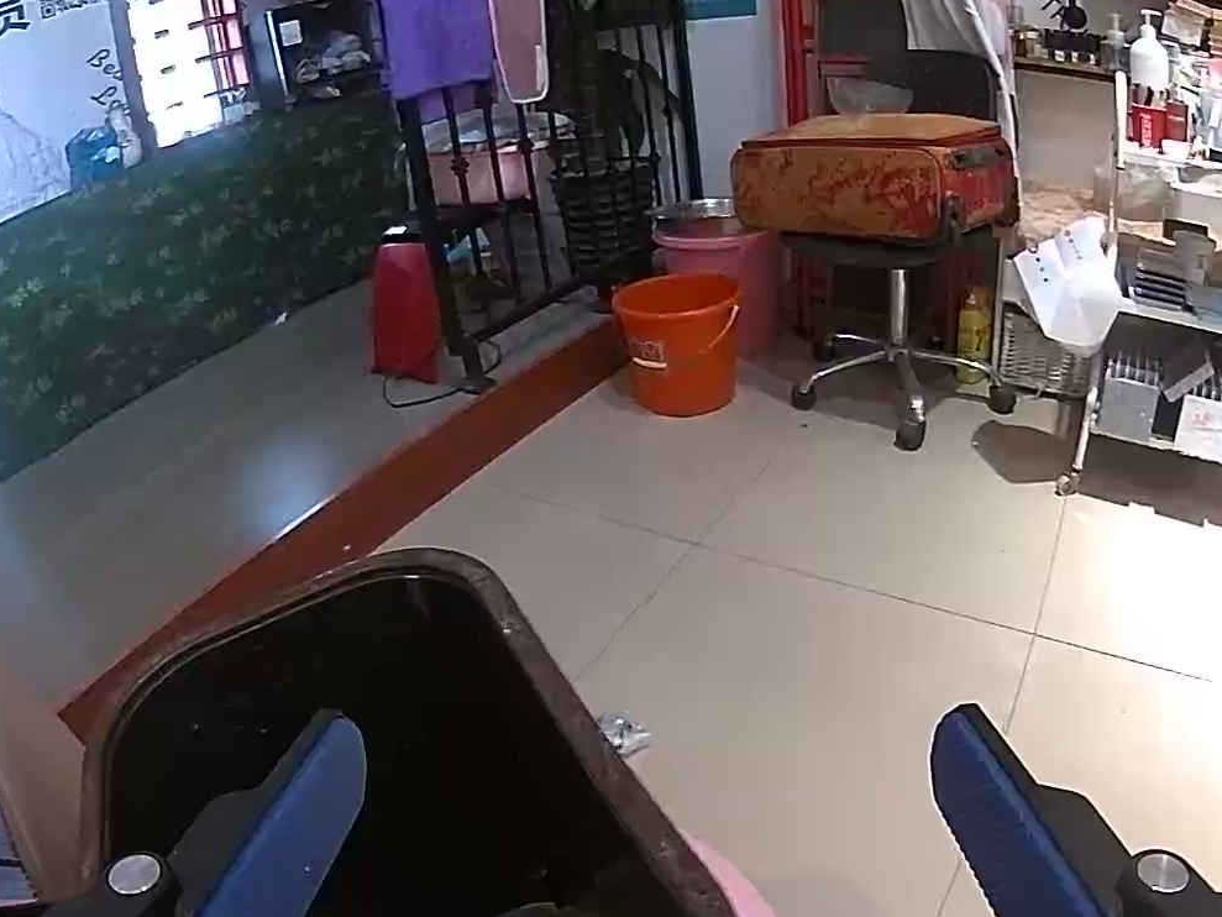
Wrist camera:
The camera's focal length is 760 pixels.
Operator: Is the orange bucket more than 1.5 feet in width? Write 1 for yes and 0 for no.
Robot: 0
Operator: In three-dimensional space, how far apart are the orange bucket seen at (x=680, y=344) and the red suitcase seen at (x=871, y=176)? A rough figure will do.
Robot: 2 feet
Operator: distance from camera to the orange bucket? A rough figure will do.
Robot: 5 feet
